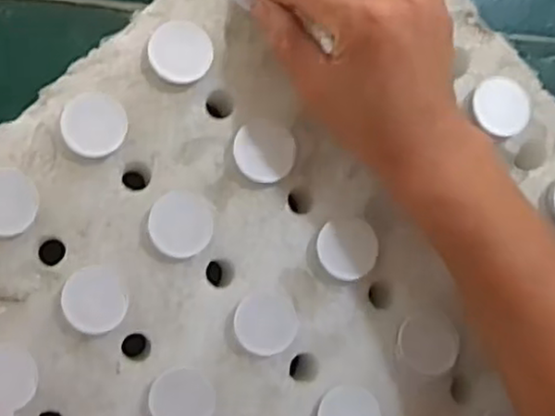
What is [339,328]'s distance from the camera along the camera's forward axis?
1.267ft

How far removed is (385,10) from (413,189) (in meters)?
0.086

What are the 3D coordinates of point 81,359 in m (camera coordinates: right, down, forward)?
(-0.103, 0.080, 0.346)

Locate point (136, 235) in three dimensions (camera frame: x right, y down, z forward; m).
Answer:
(-0.075, 0.014, 0.359)

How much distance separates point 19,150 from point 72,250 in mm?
60

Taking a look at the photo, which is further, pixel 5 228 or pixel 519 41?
pixel 519 41

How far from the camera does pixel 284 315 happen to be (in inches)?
14.79

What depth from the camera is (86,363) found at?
34.7 centimetres

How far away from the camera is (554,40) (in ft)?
1.603

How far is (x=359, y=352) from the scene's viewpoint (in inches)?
15.27

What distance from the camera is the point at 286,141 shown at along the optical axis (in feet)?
1.264

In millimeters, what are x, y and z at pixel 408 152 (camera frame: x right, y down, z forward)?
(62, -26, 352)

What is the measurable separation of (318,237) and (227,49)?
115 millimetres

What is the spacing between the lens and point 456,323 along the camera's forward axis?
39.7 cm

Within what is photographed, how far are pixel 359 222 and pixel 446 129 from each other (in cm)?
6.8

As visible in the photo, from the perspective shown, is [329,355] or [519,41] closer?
[329,355]

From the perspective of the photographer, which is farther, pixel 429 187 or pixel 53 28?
pixel 53 28

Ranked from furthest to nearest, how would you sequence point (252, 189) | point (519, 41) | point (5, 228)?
1. point (519, 41)
2. point (252, 189)
3. point (5, 228)

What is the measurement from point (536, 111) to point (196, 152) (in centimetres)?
20.0

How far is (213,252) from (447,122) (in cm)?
13.5

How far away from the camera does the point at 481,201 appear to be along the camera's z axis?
35.2cm

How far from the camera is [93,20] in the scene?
1.335ft

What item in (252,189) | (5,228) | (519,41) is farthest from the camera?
(519,41)
